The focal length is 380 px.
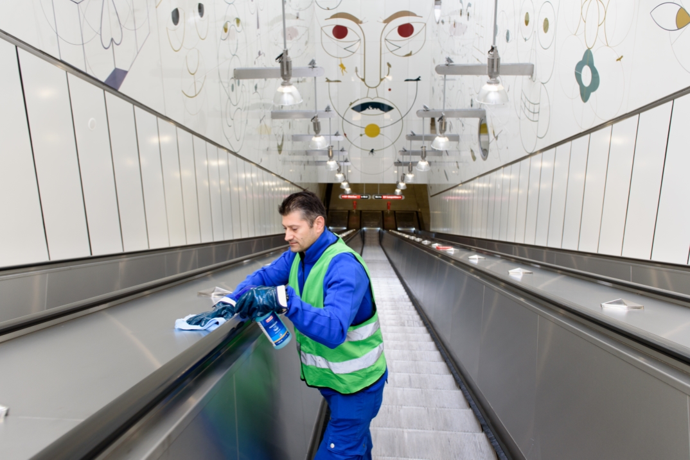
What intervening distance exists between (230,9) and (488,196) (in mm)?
8302

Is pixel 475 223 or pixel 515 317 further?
pixel 475 223

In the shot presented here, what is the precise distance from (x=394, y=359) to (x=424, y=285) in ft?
6.82

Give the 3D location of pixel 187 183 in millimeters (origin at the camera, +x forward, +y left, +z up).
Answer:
(6379, 2676, 796)

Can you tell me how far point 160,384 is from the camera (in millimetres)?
1155

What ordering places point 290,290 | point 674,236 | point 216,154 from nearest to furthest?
point 290,290 → point 674,236 → point 216,154

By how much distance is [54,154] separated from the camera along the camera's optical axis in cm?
353

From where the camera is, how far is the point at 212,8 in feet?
23.9

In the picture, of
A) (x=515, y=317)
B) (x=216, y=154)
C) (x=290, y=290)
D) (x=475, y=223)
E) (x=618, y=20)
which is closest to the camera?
(x=290, y=290)

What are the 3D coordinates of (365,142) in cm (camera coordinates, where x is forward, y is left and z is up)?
(1908, -106, 447)

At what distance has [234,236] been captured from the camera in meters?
8.97

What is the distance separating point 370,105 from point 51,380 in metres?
18.7

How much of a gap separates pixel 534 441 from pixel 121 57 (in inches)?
217

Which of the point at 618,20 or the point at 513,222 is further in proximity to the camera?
the point at 513,222

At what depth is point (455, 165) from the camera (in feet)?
50.9

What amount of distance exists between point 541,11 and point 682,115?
450 centimetres

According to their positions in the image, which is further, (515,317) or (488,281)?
(488,281)

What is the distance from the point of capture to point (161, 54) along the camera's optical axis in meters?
5.38

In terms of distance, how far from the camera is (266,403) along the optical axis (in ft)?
5.97

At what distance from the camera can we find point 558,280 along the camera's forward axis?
9.53ft

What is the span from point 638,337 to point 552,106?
260 inches

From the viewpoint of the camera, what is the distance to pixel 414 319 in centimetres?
581

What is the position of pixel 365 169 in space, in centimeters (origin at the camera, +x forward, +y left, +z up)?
(1942, -105, 315)
